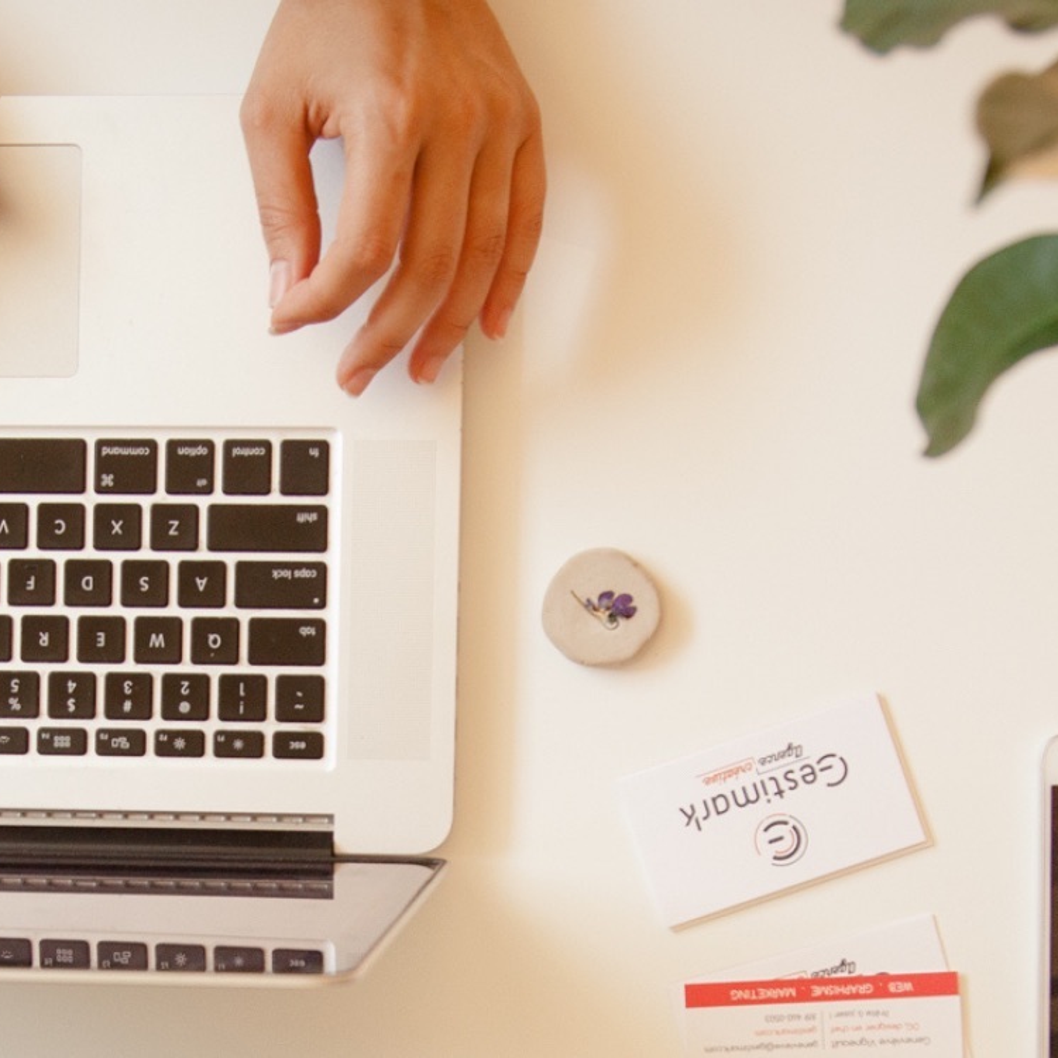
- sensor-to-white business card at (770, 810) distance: 60.9 cm
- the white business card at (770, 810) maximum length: 9.2 cm
